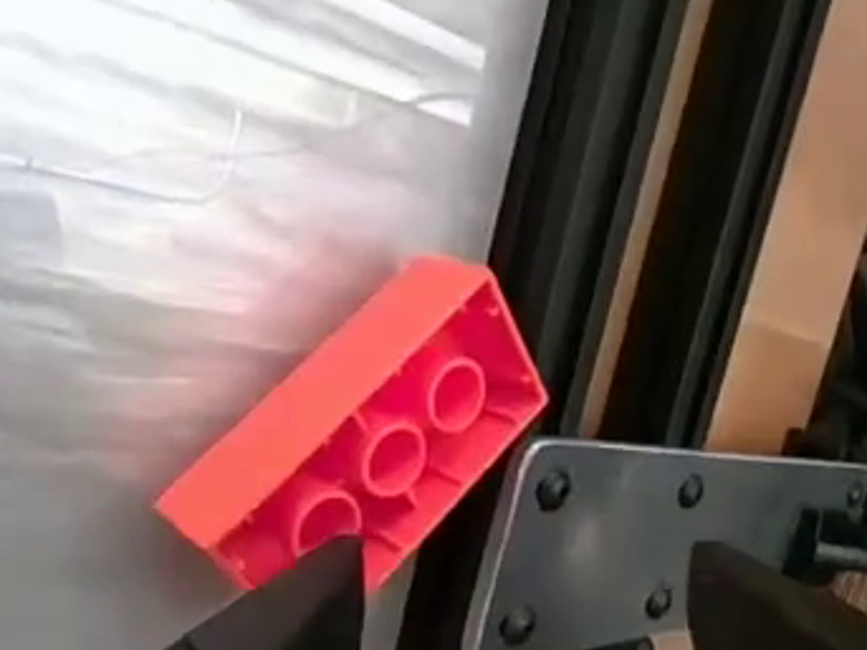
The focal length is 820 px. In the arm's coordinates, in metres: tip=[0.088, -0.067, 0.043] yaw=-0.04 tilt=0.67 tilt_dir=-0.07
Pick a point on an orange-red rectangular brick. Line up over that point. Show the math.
Orange-red rectangular brick: pixel (362, 423)
Going straight down, the gripper lands at: (364, 473)
Gap right in the image ~ 0.001 m
Gap up in the image ~ 0.008 m
Image right, in the arm's axes = (cos(yaw), sin(yaw)) = (cos(-0.04), sin(-0.04)) = (0.999, -0.040)
Image up, in the arm's axes = (-sin(yaw), cos(yaw)) = (0.040, 0.999)
Move = gap right * image right + gap up * image up = 0.001 * (0.999, -0.040) + 0.008 * (0.040, 0.999) = (0.001, 0.008) m
New position = tip + move = (0.088, -0.067) + (0.001, 0.008) = (0.089, -0.059) m
Length of the move = sqrt(0.001**2 + 0.008**2) = 0.008 m
Already lined up (within 0.02 m)? 0.008 < 0.02, so yes
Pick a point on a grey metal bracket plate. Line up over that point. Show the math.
Grey metal bracket plate: pixel (660, 552)
Going straight down, the gripper lands at: (364, 473)
Gap right in the image ~ 0.091 m
Gap up in the image ~ -0.049 m
Image right, in the arm's axes = (cos(yaw), sin(yaw)) = (cos(-0.04), sin(-0.04)) = (0.999, -0.040)
Image up, in the arm's axes = (-sin(yaw), cos(yaw)) = (0.040, 0.999)
Move = gap right * image right + gap up * image up = 0.091 * (0.999, -0.040) + (-0.049) * (0.040, 0.999) = (0.089, -0.053) m
New position = tip + move = (0.088, -0.067) + (0.089, -0.053) = (0.177, -0.120) m
Length of the move = sqrt(0.089**2 + (-0.053)**2) = 0.104 m
Already lined up (within 0.02 m)? 0.104 >= 0.02, so no
